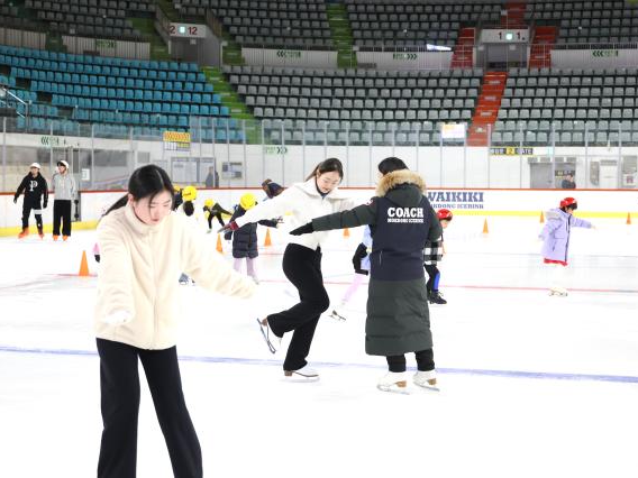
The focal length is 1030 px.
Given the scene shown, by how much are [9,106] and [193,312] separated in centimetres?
2043

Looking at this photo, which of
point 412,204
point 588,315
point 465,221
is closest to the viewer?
point 412,204

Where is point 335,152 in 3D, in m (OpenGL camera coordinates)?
(0.53, 2.85, -33.69)

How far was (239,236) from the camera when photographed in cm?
1138

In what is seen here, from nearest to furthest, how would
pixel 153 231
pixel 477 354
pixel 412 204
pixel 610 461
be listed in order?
1. pixel 153 231
2. pixel 610 461
3. pixel 412 204
4. pixel 477 354

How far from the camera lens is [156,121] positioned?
116 feet

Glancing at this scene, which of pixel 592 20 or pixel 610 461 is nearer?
pixel 610 461

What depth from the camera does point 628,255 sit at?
60.1 feet

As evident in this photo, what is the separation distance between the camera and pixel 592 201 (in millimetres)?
32325

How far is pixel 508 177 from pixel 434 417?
27627mm

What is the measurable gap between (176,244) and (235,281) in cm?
31

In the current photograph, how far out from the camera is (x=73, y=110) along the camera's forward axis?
2956 centimetres

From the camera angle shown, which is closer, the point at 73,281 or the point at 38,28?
the point at 73,281

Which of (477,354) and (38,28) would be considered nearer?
(477,354)

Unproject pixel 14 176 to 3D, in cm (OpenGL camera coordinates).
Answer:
(-685, 140, -2316)

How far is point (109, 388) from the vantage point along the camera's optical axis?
3.73 m

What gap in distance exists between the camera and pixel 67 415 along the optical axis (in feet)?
18.7

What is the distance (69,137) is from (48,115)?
13.0 feet

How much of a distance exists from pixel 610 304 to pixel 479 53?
35288 mm

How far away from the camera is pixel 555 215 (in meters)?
11.7

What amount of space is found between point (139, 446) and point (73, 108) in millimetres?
25949

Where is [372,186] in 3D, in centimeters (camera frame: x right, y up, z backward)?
(170, 166, -3278)

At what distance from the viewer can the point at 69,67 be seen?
126 ft
